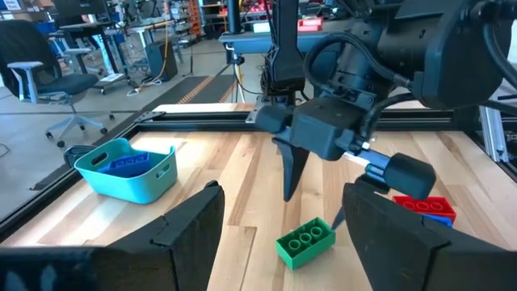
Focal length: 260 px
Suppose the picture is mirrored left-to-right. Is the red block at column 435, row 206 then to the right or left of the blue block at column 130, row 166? left
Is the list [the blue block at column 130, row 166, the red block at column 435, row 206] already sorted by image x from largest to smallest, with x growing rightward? no
